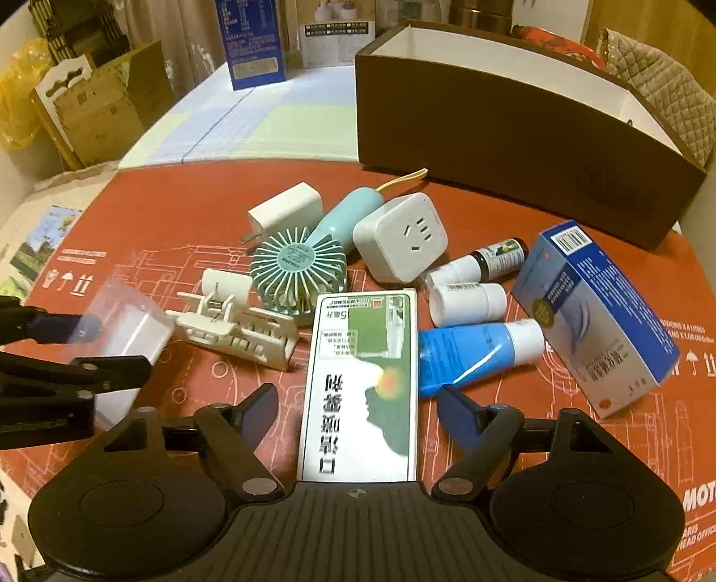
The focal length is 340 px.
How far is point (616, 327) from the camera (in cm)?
14.3
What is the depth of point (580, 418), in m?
0.075
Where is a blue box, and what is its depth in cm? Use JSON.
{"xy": [593, 316], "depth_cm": 15.8}
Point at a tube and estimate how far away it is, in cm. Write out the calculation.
Pixel: (456, 356)
Edges: (476, 324), (483, 378)
Size in pixels = √((483 − 476)² + (378 − 324)²) = 54 px
Actual size ≈ 3.2 cm
Distance = focal length × actual size ÷ size in pixels = 340 × 3.2 ÷ 54 = 20.1 cm
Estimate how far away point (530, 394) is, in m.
0.189
